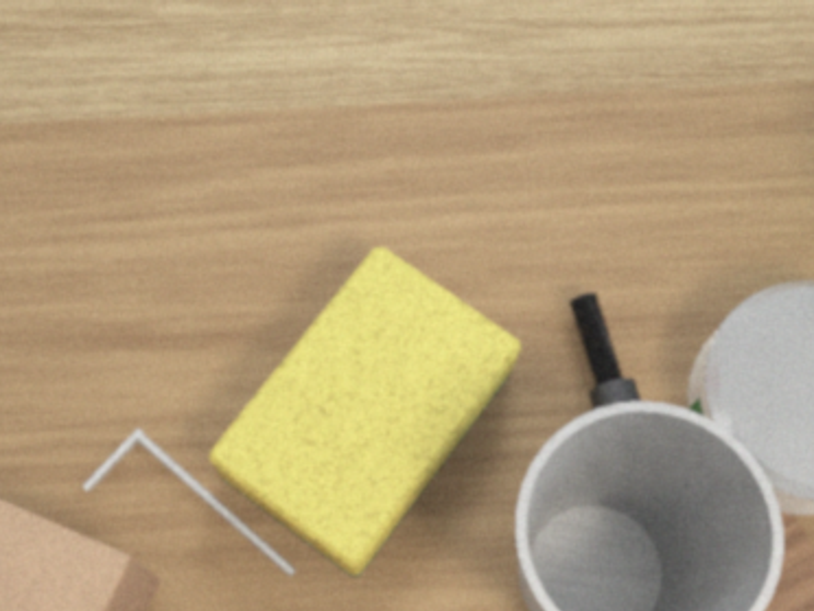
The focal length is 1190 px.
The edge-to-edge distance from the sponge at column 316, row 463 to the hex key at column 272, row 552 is 7 mm.
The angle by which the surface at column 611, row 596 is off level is 0°.
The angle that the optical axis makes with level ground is 70°.
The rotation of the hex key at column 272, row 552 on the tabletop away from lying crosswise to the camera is 41°.
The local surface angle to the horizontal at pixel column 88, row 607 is 1°.
